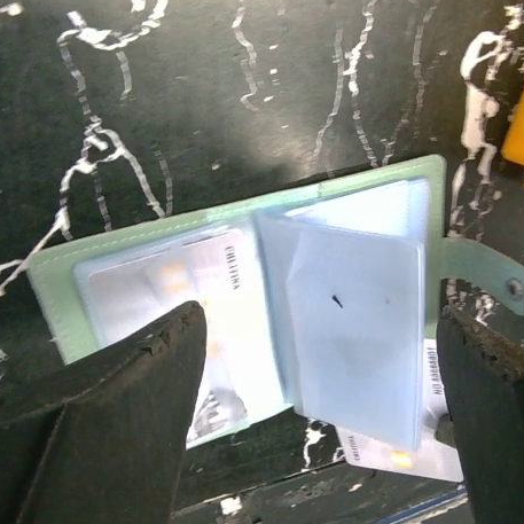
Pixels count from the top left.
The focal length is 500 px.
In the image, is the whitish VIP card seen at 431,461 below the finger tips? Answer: yes
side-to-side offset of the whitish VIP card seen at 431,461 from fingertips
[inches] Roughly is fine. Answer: right by 2
